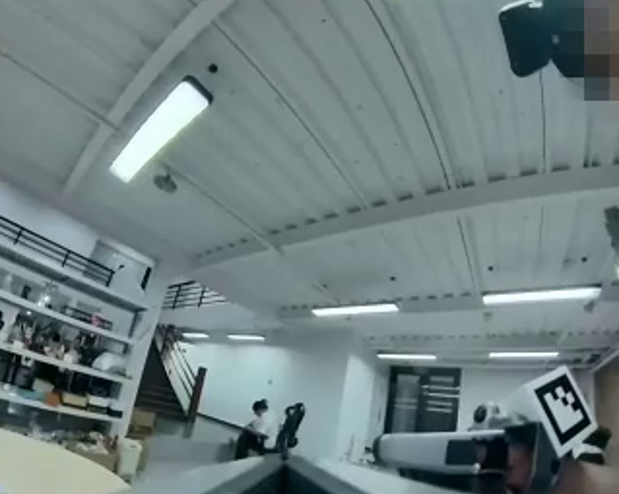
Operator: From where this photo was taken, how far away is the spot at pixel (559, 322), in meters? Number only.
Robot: 3.86
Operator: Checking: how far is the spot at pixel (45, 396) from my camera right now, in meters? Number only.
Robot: 1.86
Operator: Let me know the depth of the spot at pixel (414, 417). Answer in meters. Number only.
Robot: 5.75
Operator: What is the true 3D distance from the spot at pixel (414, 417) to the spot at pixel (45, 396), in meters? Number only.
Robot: 6.78
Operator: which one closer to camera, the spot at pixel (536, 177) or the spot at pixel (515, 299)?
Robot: spot at pixel (536, 177)
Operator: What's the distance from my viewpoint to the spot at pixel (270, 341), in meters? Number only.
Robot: 6.16
